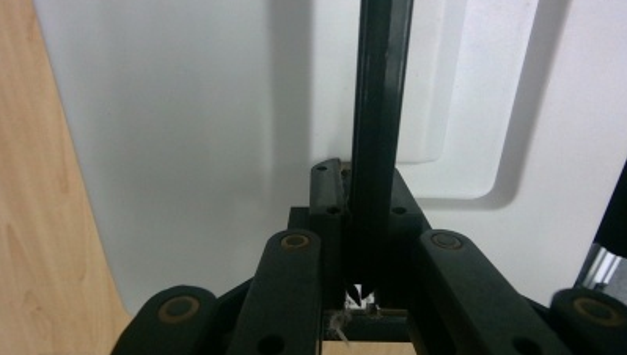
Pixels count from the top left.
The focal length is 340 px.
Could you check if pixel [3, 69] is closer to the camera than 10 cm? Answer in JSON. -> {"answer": false}
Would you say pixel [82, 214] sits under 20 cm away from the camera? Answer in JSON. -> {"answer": false}
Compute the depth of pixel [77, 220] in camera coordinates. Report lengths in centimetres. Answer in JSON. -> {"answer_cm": 30.0}
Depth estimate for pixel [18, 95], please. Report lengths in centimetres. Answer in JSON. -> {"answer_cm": 25.6}
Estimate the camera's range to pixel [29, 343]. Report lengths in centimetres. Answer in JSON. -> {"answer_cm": 35.4}
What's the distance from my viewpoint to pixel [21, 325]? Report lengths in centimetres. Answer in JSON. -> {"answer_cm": 34.5}
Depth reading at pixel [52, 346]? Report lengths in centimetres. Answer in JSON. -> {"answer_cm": 35.7}
